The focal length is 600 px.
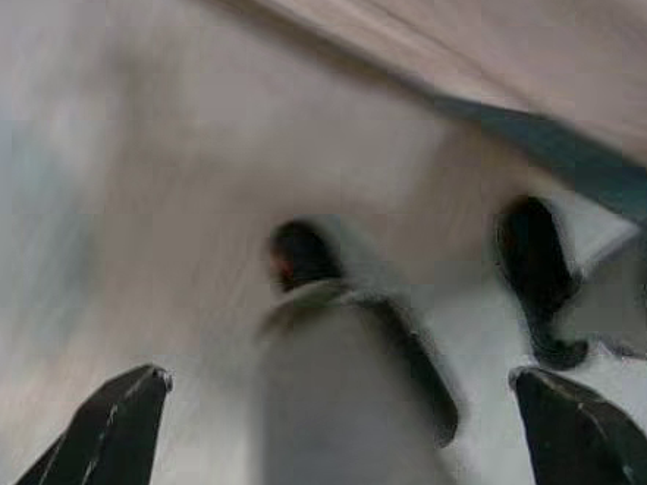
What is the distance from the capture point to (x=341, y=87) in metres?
0.611

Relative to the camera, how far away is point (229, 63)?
609 millimetres

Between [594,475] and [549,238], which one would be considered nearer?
[594,475]

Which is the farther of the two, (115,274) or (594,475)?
(115,274)

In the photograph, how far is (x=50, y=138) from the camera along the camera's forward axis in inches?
24.22

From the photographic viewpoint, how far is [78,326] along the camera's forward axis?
60.7cm

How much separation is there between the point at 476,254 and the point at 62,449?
594mm

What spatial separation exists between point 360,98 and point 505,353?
30.6cm

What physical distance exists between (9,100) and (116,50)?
4.86 inches

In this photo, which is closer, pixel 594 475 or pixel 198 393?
pixel 594 475

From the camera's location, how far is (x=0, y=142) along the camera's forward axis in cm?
61.6

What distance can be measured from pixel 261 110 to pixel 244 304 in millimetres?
196

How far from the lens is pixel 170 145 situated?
610mm

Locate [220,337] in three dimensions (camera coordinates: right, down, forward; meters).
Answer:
(-0.106, 0.098, 0.610)

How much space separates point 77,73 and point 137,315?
0.256 metres

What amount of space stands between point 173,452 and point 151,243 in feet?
0.714

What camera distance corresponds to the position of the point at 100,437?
0.080m

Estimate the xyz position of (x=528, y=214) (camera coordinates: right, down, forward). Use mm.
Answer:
(203, -27, 606)

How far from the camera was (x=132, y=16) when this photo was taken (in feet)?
2.026

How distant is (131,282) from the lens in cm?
60.6

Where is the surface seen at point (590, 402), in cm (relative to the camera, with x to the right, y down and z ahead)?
(4.1, 2.5, 9.3)
